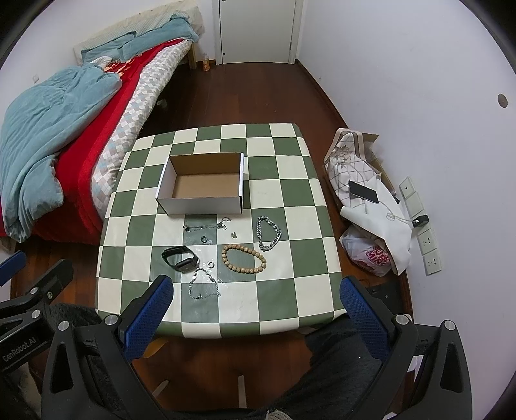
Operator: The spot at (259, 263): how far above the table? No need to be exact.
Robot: Approximately 0.00m.
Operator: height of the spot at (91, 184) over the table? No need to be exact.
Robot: Approximately 0.02m.
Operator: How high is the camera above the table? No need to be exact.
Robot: Approximately 0.39m.
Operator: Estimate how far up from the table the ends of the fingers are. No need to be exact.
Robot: Approximately 0.26m.
